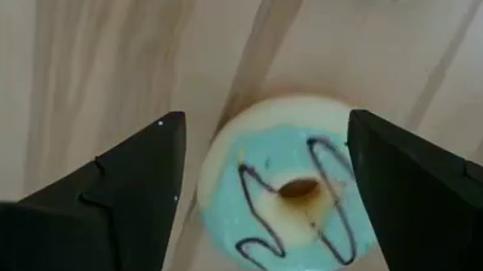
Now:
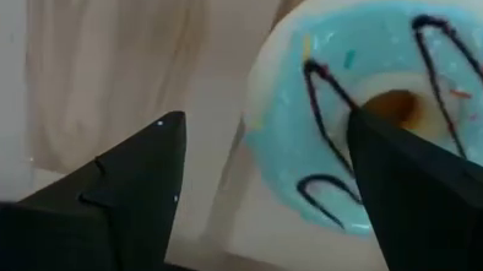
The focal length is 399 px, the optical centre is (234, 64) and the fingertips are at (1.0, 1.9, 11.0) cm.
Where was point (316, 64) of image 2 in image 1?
[247, 167]
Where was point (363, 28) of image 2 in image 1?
[275, 143]
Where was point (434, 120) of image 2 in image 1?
[326, 197]
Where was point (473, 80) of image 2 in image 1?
[347, 174]
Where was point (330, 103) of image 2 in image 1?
[256, 190]
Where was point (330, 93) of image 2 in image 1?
[256, 185]
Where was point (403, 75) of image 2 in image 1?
[304, 171]
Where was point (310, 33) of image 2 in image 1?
[242, 145]
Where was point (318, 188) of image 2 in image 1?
[250, 247]
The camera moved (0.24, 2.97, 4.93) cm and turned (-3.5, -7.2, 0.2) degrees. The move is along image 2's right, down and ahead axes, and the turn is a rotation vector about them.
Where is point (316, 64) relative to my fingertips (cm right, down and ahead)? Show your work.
In image 1: (247, 167)
Lens distortion: small
Corrected for the turn = (247, 167) rotated by (3.5, 7.2, -0.2) degrees = (297, 142)
Disparity in y = 142 - 64 = 78 px
Pixels from centre = 142 - 64 = 78 px
Depth = (focal length · move down - pixels from centre · move ahead) / disparity = (399 · 2.97 - 78 · 4.93) / 78 = (1185.03 - 384.54) / 78 = 800.49 / 78 = 10.3 cm
Right of the camera = (x - centre x) · depth / focal length = (316 - 234) · 10.3 / 399 = 2.1 cm
Down from the camera = (y - centre y) · depth / focal length = (64 - 64) · 10.3 / 399 = 0.0 cm
Offset = (right, down, depth) - fingertips = (2.1, 0.0, 10.3) - (1.0, 1.9, 11.0) = (1.1, -1.9, -0.7) cm
If I closed now, would that point be between the fingertips? no
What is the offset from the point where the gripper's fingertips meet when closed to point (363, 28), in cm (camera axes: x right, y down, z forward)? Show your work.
In image 1: (275, 143)
Lens distortion: small
Corrected for the turn = (275, 143) rotated by (3.5, 7.2, -0.2) degrees = (326, 119)
Disparity in y = 119 - 28 = 91 px
Pixels from centre = 119 - 64 = 55 px
Depth = (focal length · move down - pixels from centre · move ahead) / disparity = (399 · 2.97 - 55 · 4.93) / 91 = (1185.03 - 271.15) / 91 = 913.88 / 91 = 10.0 cm
Right of the camera = (x - centre x) · depth / focal length = (363 - 234) · 10.0 / 399 = 3.2 cm
Down from the camera = (y - centre y) · depth / focal length = (28 - 64) · 10.0 / 399 = -0.9 cm
Offset = (right, down, depth) - fingertips = (3.2, -0.9, 10.0) - (1.0, 1.9, 11.0) = (2.2, -2.8, -1.0) cm
If I closed now, would that point be between the fingertips? no
